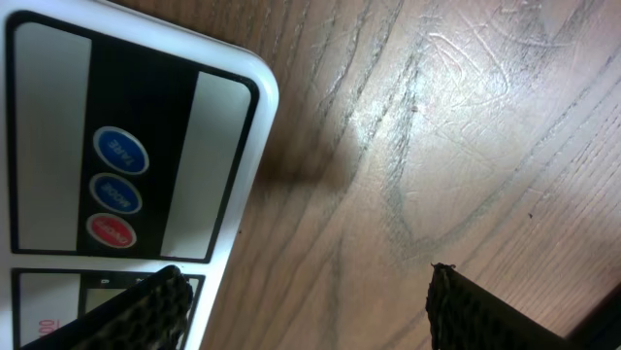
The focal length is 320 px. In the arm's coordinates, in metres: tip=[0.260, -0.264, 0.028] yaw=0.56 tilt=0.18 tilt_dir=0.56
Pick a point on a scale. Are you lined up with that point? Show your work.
Scale: at (139, 102)
Where the gripper would land: (293, 218)
Error right in the picture: about -0.041 m
Error up in the picture: about 0.053 m
Picture right, in the arm's axes = (cos(yaw), sin(yaw)) = (cos(0.56), sin(0.56)) = (0.847, 0.531)
Picture up, in the arm's axes = (-sin(yaw), cos(yaw)) = (-0.531, 0.847)
Move = error right * picture right + error up * picture up = -0.041 * (0.847, 0.531) + 0.053 * (-0.531, 0.847) = (-0.063, 0.023) m
Goal = tip + move = (0.260, -0.264) + (-0.063, 0.023) = (0.197, -0.241) m
Length of the move = sqrt((-0.063)^2 + 0.023^2) = 0.067 m
Lined up (within 0.02 m)? 0.067 >= 0.02, so no
